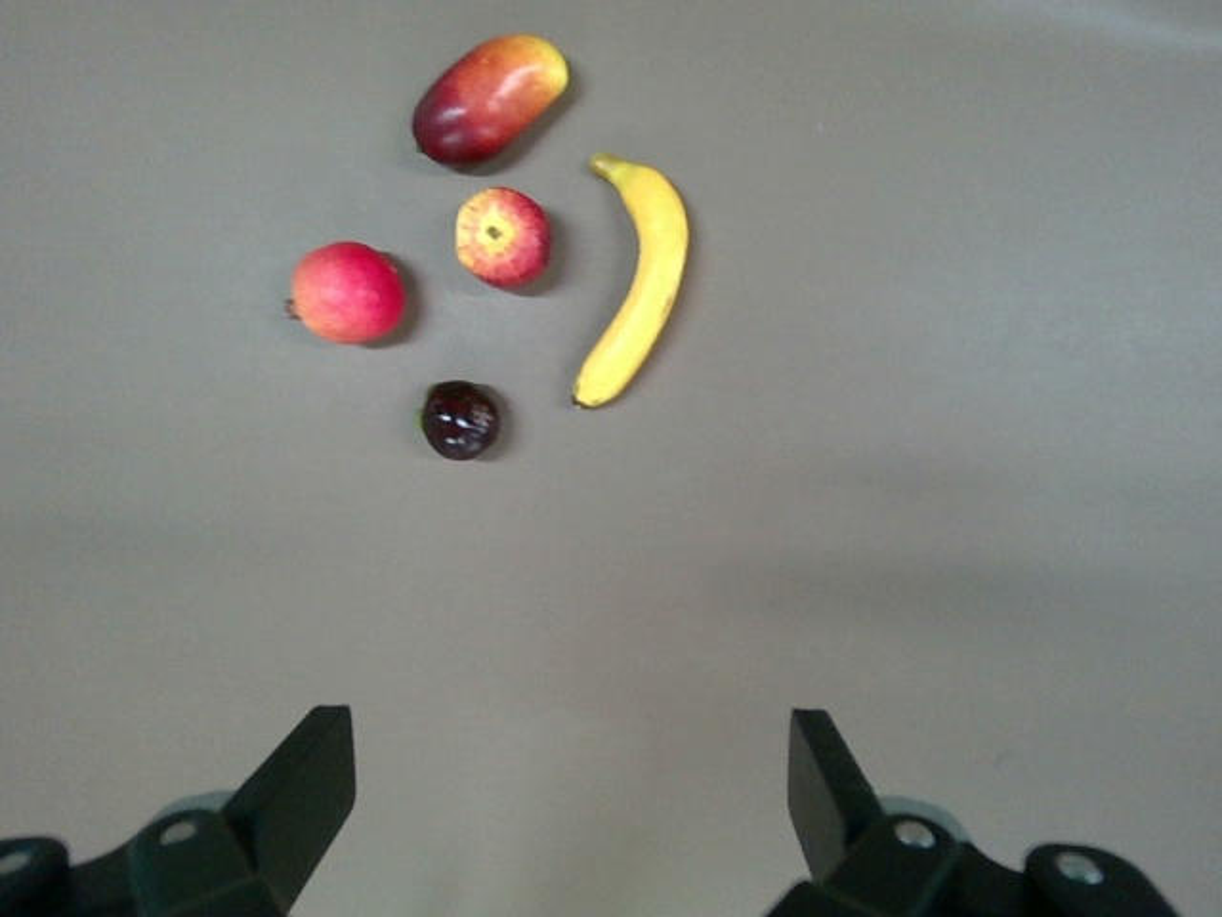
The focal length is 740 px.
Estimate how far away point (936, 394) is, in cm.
57.6
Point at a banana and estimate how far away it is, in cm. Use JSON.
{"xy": [636, 283], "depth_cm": 54.9}
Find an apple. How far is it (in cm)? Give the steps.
Location: (505, 239)
Edges: (502, 188), (502, 285)
Size in the image = 285 - 188 = 97 px
Actual size: about 6.7 cm
Distance = focal length * actual size / size in the image = 740 * 6.7 / 97 = 51.1 cm
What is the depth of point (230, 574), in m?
0.632
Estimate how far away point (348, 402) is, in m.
0.607
